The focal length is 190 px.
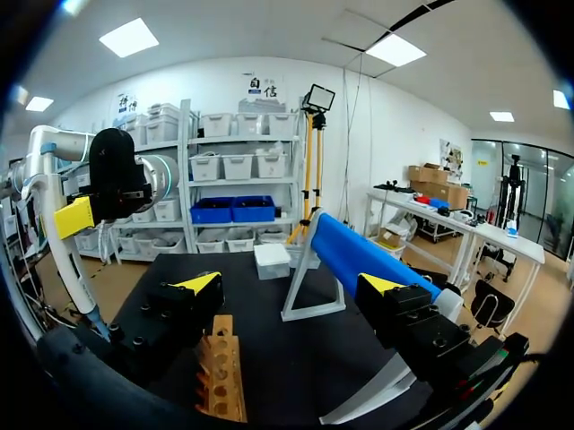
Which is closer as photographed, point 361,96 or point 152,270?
point 152,270

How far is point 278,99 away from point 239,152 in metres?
0.863

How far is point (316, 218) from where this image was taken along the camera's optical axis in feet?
1.162

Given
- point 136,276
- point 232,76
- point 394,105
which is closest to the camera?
point 136,276

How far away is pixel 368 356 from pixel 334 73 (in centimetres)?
301.6

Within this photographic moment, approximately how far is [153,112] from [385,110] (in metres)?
3.218

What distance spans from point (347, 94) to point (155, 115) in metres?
2.497

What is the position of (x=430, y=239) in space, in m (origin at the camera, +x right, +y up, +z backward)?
(2.362, -0.509, -2.552)

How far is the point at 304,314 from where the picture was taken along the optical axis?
407 millimetres

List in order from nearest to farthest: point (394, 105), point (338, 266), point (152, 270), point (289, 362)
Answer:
point (338, 266), point (289, 362), point (152, 270), point (394, 105)

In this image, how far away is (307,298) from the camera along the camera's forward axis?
1.582 feet

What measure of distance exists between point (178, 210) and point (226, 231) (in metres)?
0.617

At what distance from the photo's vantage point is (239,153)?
2079 mm

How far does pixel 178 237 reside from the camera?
6.154ft

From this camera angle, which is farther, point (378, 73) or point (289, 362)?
point (378, 73)

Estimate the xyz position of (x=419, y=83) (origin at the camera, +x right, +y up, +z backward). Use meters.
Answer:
(2.143, 2.106, -2.075)

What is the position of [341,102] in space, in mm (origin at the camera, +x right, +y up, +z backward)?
(714, 1523, -2314)

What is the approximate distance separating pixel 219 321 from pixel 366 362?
300 mm

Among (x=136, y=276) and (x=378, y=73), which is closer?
(x=136, y=276)

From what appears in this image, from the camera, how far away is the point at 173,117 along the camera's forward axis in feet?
5.171

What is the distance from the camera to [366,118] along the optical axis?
8.072 feet

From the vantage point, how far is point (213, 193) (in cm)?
224.1

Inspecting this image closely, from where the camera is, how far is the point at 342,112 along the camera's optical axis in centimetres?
235.1
